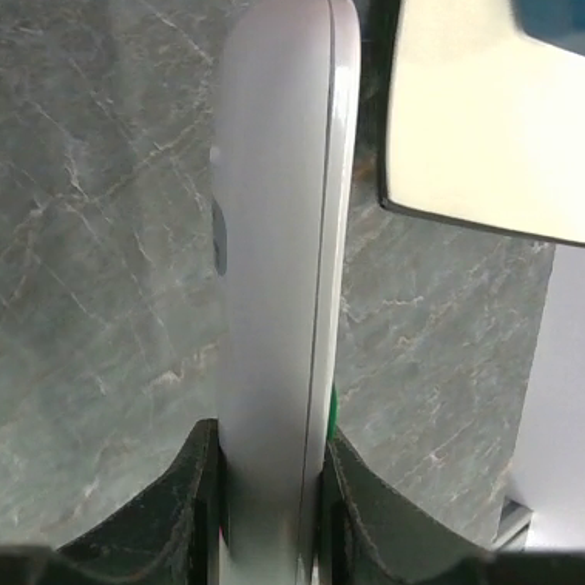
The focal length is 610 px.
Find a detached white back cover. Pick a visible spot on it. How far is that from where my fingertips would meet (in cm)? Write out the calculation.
Where the fingertips would meet: at (269, 434), depth ≈ 14.9 cm
Detached white back cover: at (505, 121), depth ≈ 27.3 cm
Forward = object depth − fingertip depth = 27.3 − 14.9 = 12.4 cm
Right of the fingertips ≈ 10.6 cm
Down from the fingertips ≈ -12.7 cm
Total distance = √(forward² + right² + down²) = √(12.4² + 10.6² + (-12.7)²) = 20.7 cm
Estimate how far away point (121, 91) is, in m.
0.162
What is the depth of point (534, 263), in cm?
36.0
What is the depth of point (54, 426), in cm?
18.1
